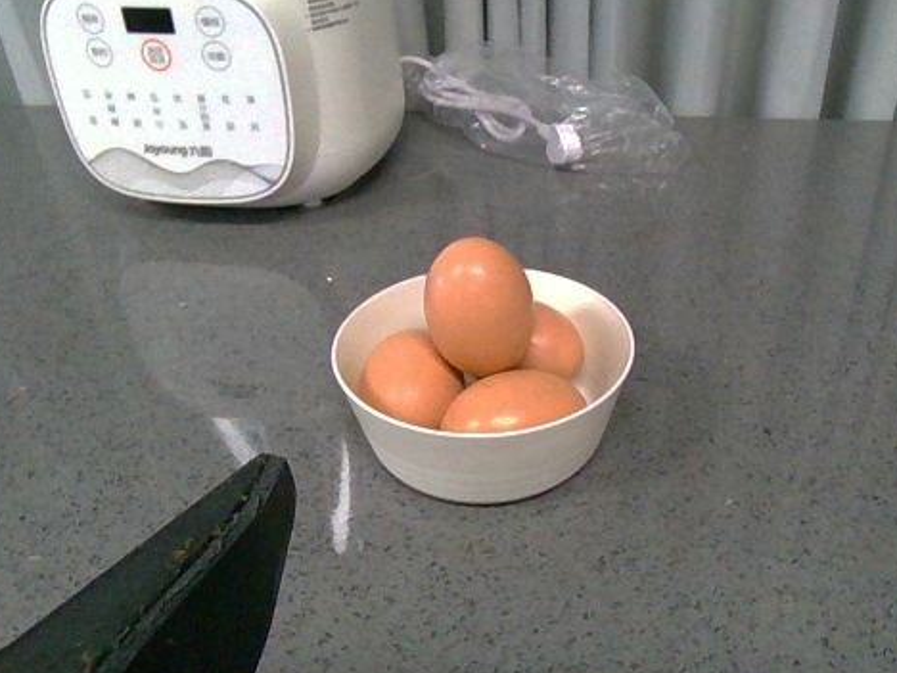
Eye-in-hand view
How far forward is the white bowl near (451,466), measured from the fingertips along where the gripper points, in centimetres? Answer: Roughly 13.0cm.
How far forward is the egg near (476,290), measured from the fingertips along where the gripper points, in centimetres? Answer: Roughly 17.2cm.
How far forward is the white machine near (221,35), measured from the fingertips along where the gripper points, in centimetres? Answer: Roughly 37.4cm.
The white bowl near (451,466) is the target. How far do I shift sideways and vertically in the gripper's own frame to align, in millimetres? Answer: Left: 35mm; down: 116mm.
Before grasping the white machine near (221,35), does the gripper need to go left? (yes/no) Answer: Yes.
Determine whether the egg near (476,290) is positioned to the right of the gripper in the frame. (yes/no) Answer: No.
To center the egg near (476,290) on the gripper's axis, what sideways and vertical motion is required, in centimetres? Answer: Left: 2.7cm; down: 6.8cm.
